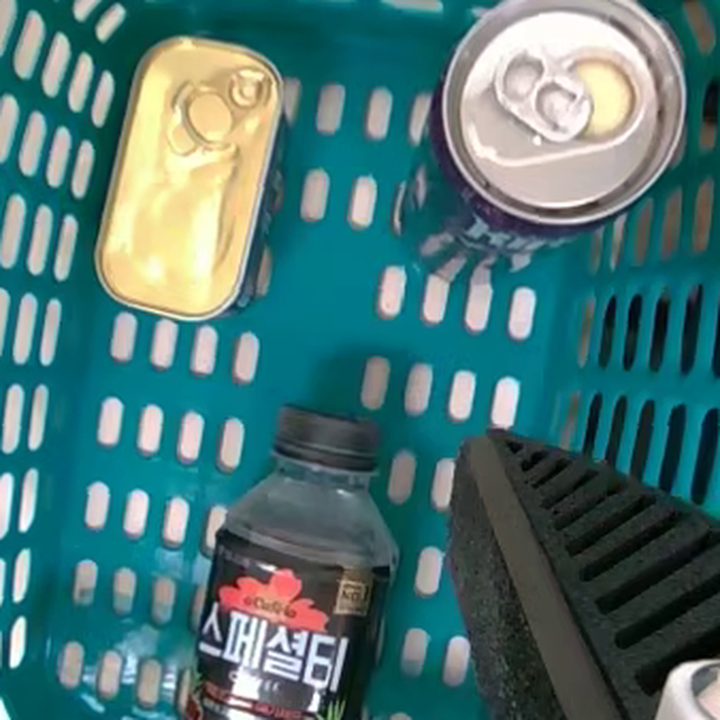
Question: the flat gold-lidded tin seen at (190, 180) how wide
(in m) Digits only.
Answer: 0.057

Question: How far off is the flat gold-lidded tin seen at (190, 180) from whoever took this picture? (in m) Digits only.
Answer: 0.304

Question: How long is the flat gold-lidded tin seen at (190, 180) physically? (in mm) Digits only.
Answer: 102

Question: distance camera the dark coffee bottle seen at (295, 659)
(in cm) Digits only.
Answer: 28.3

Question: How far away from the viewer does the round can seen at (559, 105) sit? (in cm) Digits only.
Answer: 19.0

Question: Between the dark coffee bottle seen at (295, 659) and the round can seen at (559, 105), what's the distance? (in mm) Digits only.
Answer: 193

